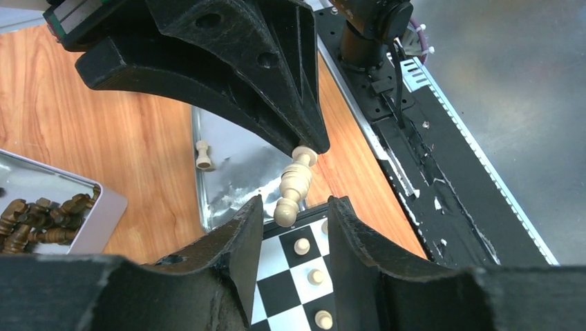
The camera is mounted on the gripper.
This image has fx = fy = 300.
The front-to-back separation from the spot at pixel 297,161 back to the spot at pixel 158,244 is 6.4 inches.
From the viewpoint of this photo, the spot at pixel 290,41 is 5.7 inches away.
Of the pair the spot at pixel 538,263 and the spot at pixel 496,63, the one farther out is the spot at pixel 496,63.
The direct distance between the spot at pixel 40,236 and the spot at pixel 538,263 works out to 21.3 inches.
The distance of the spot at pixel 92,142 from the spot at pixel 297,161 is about 12.9 inches.
